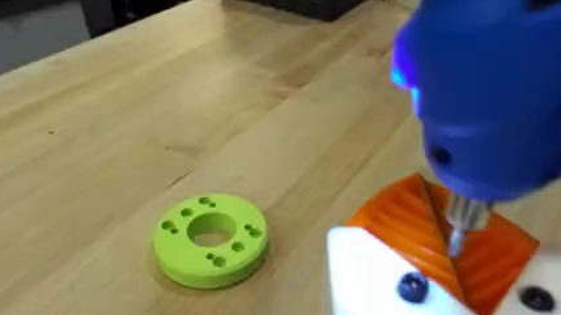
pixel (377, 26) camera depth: 0.774 m
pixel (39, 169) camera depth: 0.463 m
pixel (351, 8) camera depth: 0.824 m
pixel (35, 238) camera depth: 0.391 m
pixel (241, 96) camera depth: 0.583 m
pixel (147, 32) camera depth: 0.728 m
